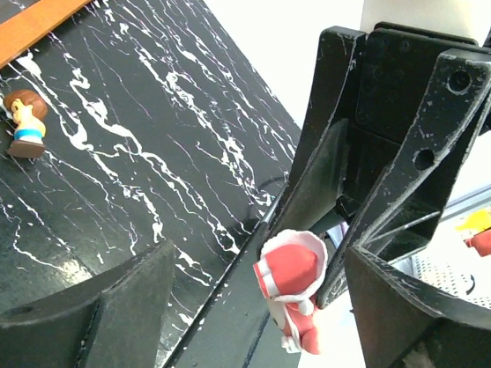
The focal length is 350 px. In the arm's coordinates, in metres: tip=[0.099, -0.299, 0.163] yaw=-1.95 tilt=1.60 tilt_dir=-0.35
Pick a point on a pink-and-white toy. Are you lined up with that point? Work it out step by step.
Pink-and-white toy: at (290, 268)
Going straight down, the gripper lands at: (98, 346)
Gap right in the picture ≈ 0.017 m
Gap up in the picture ≈ -0.001 m
Picture right, in the arm's axes = (cos(yaw), sin(yaw)) = (cos(-1.95), sin(-1.95)) = (-0.370, -0.929)
Picture up, in the arm's axes = (-sin(yaw), cos(yaw)) = (0.929, -0.370)
Move = gap right × picture right + gap up × picture up = 0.017 × (-0.370, -0.929) + (-0.001) × (0.929, -0.370) = (-0.007, -0.015) m
Target = tip + move = (0.099, -0.299) + (-0.007, -0.015) = (0.092, -0.314) m
Length of the move = √((-0.007)² + (-0.015)²) = 0.017 m
Lined up (within 0.02 m)? 0.017 < 0.02, so yes
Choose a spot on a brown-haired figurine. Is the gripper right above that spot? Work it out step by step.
Brown-haired figurine: at (27, 106)
Going straight down, the gripper lands at: (98, 346)
Gap right in the picture ≈ -0.115 m
Gap up in the picture ≈ 0.137 m
Picture right, in the arm's axes = (cos(yaw), sin(yaw)) = (cos(-1.95), sin(-1.95)) = (-0.370, -0.929)
Picture up, in the arm's axes = (-sin(yaw), cos(yaw)) = (0.929, -0.370)
Move = gap right × picture right + gap up × picture up = -0.115 × (-0.370, -0.929) + 0.137 × (0.929, -0.370) = (0.170, 0.056) m
Target = tip + move = (0.099, -0.299) + (0.170, 0.056) = (0.269, -0.243) m
Length of the move = √(0.170² + 0.056²) = 0.179 m
Lined up (within 0.02 m)? 0.179 ≥ 0.02, so no
